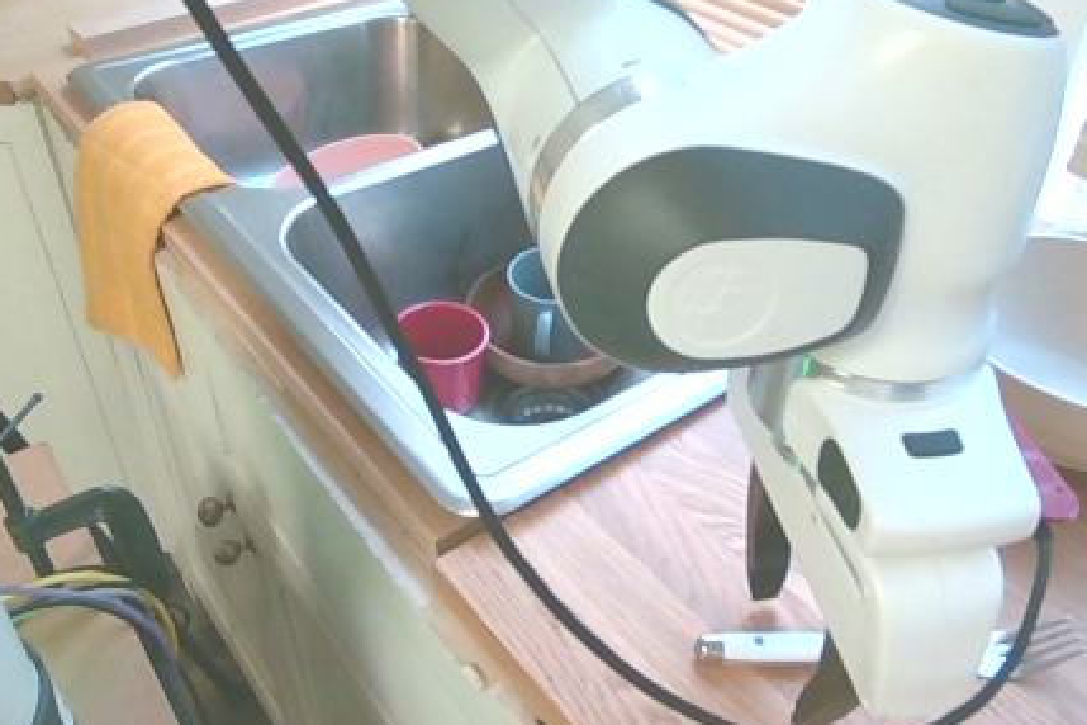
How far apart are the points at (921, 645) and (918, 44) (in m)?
0.20
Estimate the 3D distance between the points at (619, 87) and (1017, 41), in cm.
11.9
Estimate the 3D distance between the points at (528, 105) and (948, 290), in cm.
16.0
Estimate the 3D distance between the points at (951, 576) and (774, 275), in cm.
13.4
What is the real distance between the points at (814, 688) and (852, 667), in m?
0.07
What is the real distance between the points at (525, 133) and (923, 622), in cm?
22.1
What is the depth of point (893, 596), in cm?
34.3
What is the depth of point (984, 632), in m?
0.35
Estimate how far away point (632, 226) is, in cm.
29.4
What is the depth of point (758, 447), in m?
0.48
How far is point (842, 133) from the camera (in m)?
0.30
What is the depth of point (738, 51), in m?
0.32
